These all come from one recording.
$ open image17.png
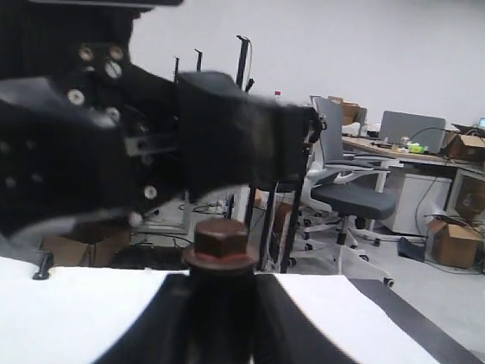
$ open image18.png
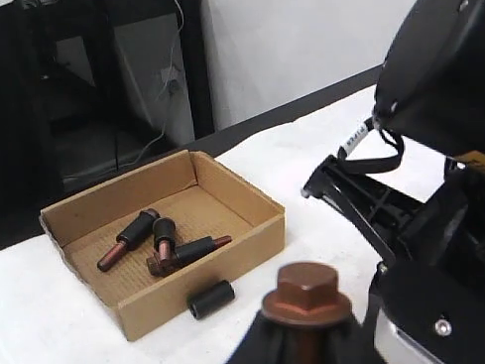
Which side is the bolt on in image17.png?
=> left
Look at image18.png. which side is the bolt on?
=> right
